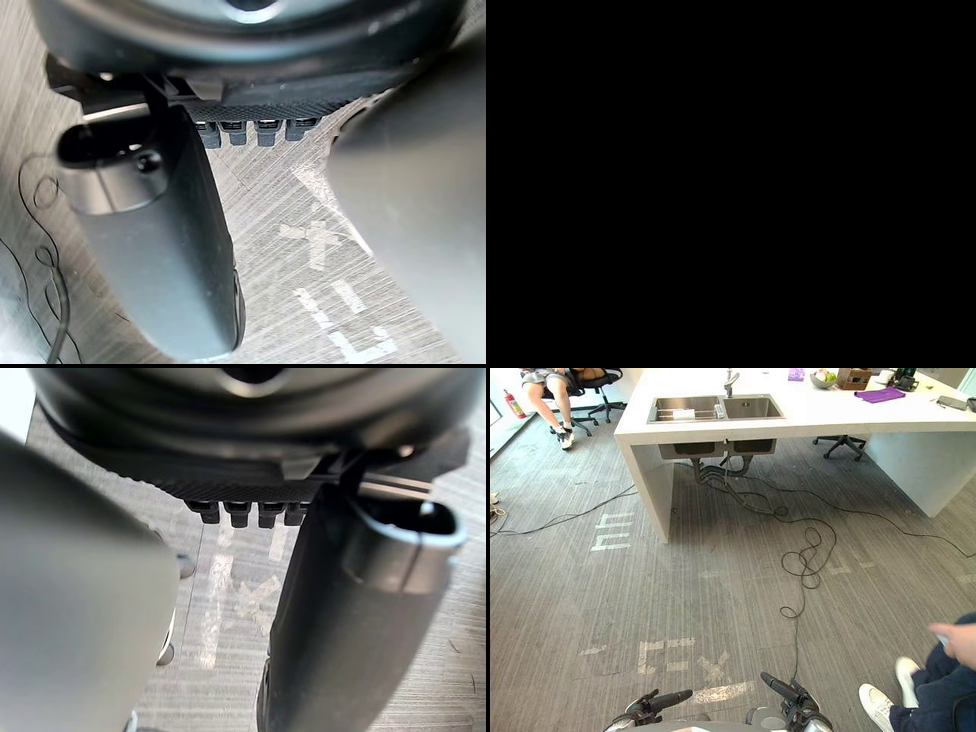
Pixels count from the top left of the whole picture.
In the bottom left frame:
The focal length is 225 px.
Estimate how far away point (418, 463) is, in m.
0.045
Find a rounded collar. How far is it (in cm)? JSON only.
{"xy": [409, 539], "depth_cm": 4.2}
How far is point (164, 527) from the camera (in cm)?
55.7
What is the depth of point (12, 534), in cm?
9.0
